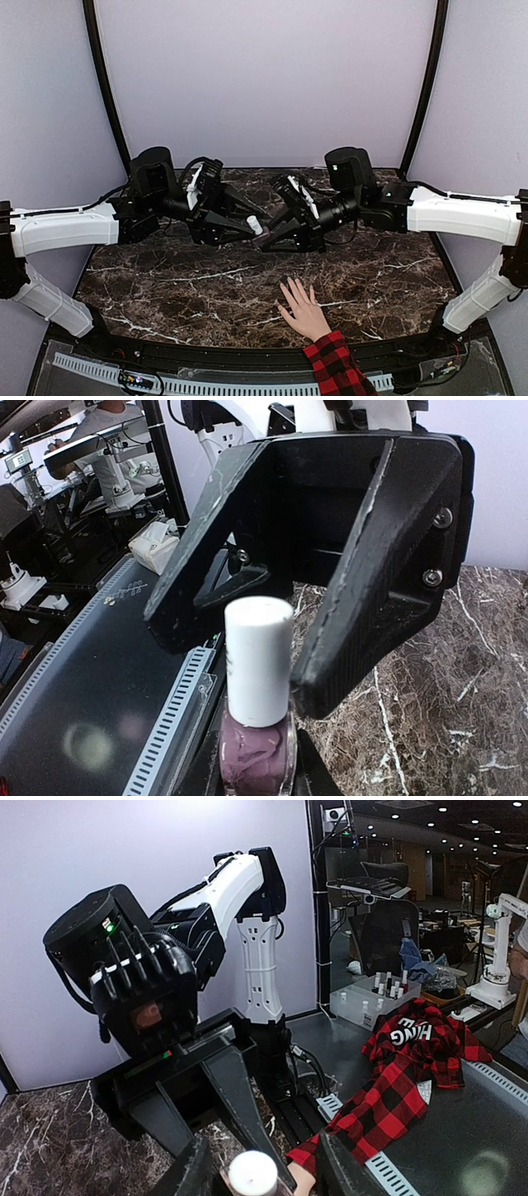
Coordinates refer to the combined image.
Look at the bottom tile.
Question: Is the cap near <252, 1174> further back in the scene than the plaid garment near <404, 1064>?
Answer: no

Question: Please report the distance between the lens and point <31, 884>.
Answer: 48.7 centimetres

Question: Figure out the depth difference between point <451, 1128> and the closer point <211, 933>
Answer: 12.5 centimetres

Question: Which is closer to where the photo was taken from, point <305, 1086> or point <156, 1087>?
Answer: point <156, 1087>

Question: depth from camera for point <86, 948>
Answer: 14.8 centimetres

